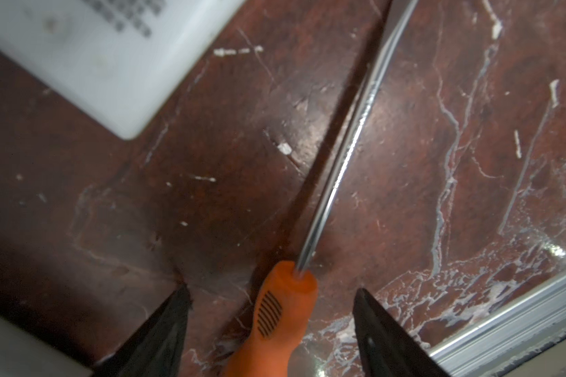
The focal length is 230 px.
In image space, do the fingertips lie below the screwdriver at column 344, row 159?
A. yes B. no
A. yes
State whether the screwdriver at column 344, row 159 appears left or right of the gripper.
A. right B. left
A. right
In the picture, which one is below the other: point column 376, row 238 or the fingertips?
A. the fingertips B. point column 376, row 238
A. the fingertips
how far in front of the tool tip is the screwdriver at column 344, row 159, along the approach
1.0 centimeters
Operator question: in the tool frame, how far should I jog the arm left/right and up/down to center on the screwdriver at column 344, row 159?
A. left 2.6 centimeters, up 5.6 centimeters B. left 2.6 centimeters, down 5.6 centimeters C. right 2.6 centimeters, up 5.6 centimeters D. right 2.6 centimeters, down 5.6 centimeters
C. right 2.6 centimeters, up 5.6 centimeters
